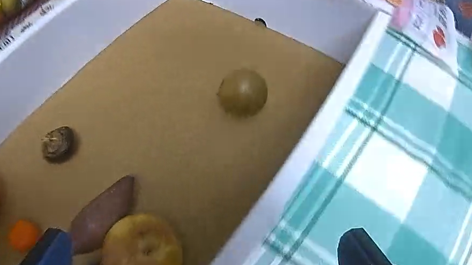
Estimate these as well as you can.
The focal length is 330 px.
If a reach ended at the brown fruit at (89, 227) instead of the larger olive-green round fruit at (241, 92), which way must the arm go to fix it, left or right?
right

If sunlight bounced off a mirror at the brown fruit at (89, 227) and landed on the larger olive-green round fruit at (241, 92), which way in the frame would the reflected light travel, right or left?
right

